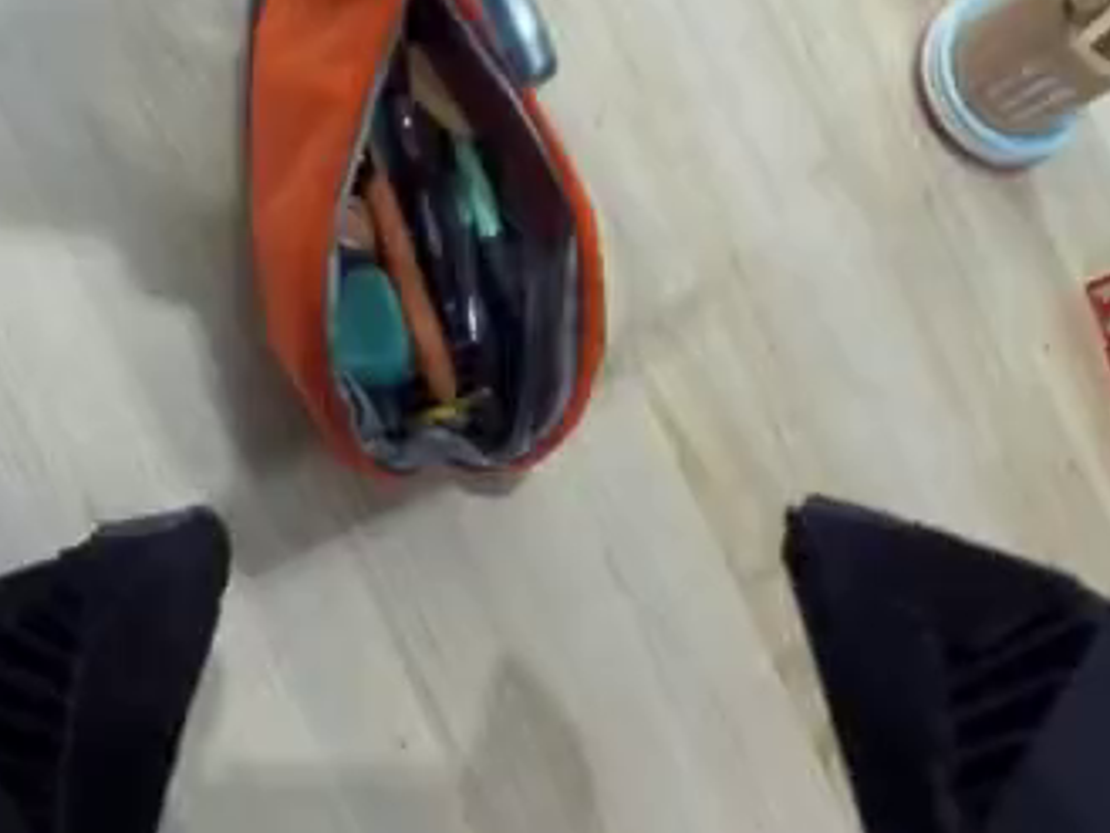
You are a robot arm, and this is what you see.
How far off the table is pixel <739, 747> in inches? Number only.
0.0
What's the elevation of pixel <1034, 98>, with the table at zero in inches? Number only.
1.8
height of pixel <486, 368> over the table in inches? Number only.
1.3
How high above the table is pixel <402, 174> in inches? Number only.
1.5
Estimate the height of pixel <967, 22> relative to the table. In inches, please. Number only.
1.0
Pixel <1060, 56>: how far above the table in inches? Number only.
2.7
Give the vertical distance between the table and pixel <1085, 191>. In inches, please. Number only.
0.0
